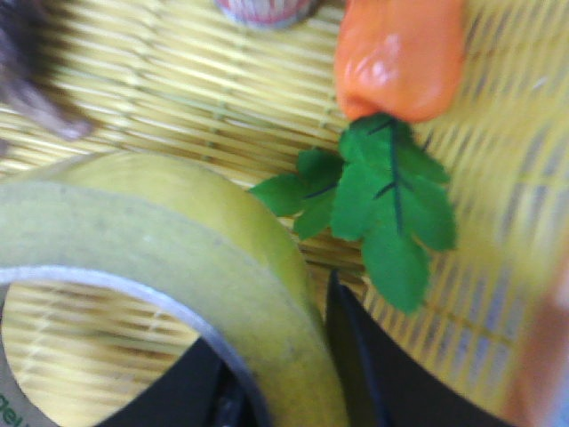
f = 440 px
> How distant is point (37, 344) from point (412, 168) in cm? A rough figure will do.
16
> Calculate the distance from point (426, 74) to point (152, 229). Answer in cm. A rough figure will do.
10
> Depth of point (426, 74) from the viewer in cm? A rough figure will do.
14
